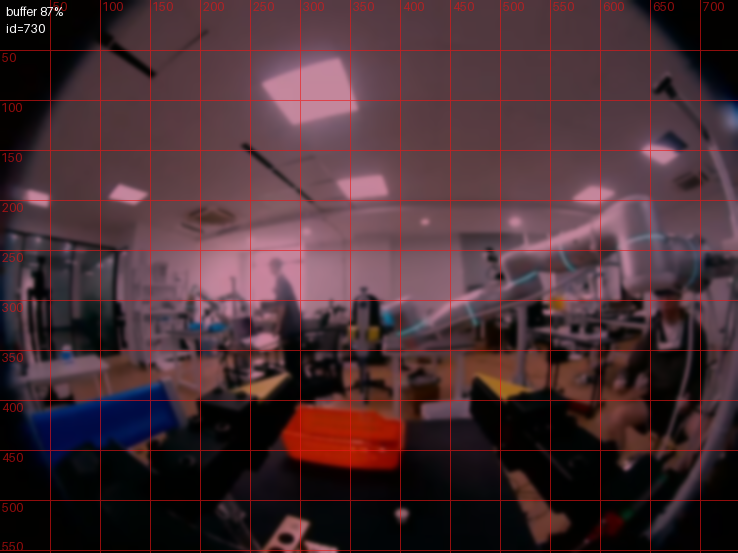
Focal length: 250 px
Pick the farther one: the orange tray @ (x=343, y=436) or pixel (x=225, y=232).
pixel (x=225, y=232)
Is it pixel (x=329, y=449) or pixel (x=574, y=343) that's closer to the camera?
pixel (x=329, y=449)
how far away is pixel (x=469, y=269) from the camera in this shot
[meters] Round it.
roughly 5.2 meters
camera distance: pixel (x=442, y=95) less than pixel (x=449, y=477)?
no
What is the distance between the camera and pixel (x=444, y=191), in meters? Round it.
roughly 3.4 meters
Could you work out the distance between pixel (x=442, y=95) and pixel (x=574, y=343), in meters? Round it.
roughly 4.3 meters
